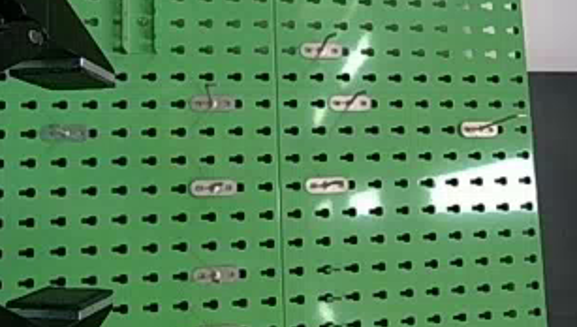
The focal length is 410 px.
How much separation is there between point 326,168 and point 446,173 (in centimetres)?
25.8

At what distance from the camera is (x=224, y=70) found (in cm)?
83.0

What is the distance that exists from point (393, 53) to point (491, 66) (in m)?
0.219

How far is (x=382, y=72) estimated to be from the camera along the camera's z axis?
866 millimetres

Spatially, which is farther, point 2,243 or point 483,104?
point 483,104

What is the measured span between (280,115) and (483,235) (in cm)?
49.9

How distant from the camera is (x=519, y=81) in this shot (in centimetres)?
90.1

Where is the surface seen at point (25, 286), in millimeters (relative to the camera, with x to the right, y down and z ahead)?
(-489, 229, 736)

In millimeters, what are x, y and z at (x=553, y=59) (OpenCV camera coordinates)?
(664, -261, 1025)

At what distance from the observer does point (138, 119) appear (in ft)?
2.620

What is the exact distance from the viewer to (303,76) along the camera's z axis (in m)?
0.846

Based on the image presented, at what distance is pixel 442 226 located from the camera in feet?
2.743

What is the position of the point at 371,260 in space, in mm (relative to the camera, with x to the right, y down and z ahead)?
(167, 196, 811)

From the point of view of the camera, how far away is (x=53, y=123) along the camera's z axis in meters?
0.781

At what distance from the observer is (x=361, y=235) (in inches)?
32.09

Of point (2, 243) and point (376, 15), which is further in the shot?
point (376, 15)

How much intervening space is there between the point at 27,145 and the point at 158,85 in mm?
272

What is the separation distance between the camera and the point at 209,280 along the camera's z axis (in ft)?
2.531

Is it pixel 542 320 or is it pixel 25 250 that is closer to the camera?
pixel 25 250

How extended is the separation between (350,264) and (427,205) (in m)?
0.204

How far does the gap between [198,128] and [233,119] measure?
7.3cm
